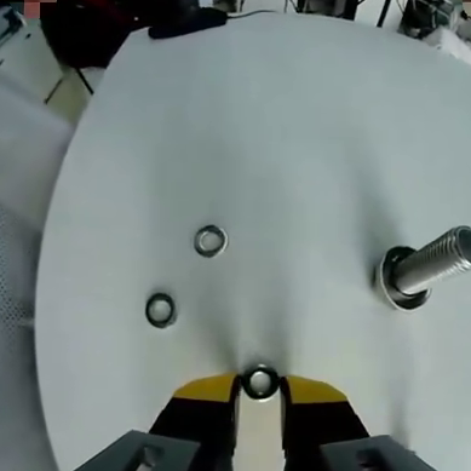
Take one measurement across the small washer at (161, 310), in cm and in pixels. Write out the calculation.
Physical span ≈ 1.8 cm
Opposite edges: (161, 293), (161, 327)
Span in the image = 327 - 293 = 34 px
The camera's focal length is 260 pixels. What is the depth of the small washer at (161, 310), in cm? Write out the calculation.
Depth = focal length × physical span / span in the image = 260 × 1.8 / 34 = 13.8 cm
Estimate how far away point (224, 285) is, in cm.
13.4
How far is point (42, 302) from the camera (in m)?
0.132
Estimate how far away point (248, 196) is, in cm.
14.9
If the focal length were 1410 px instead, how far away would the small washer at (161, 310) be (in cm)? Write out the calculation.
Depth = focal length × physical span / span in the image = 1410 × 1.8 / 34 = 74.6 cm
